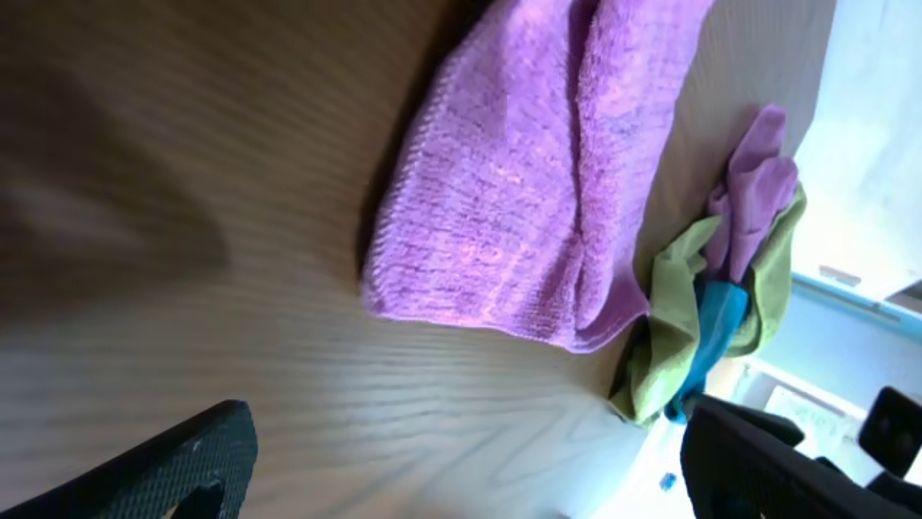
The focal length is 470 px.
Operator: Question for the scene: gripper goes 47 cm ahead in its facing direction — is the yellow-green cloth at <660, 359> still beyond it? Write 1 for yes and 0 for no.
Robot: 0
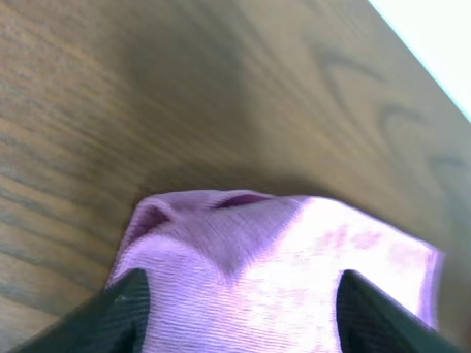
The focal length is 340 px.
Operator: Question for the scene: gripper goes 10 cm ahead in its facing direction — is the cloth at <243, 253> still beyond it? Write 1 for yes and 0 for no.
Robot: 0
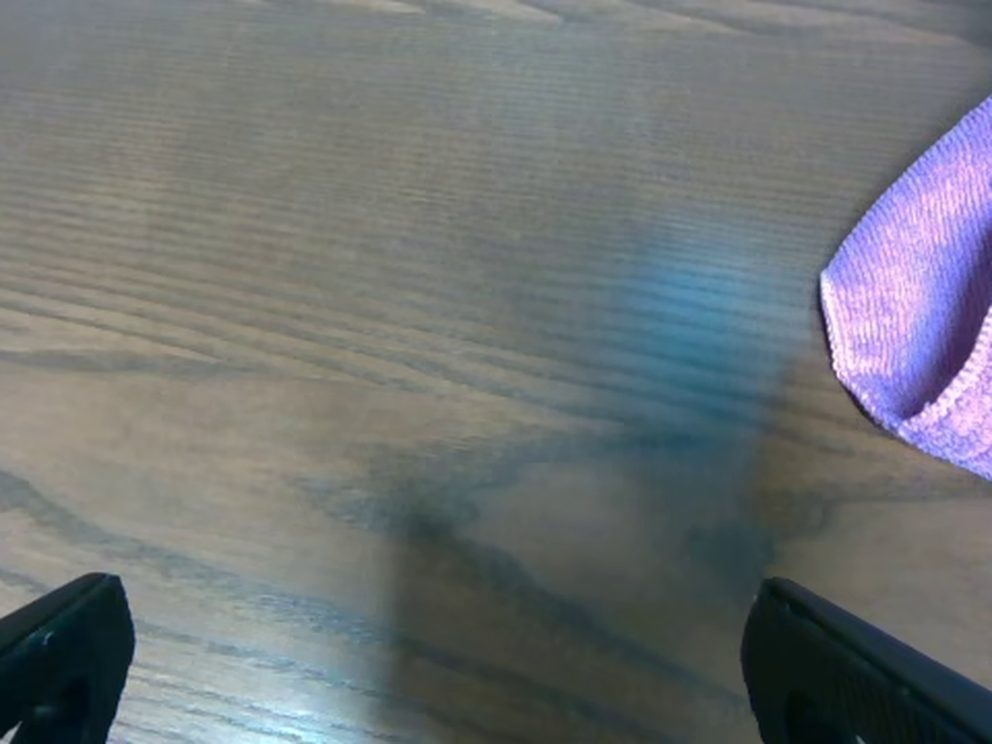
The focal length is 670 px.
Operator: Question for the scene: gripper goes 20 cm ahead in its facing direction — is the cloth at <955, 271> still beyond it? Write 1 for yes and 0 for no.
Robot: 0
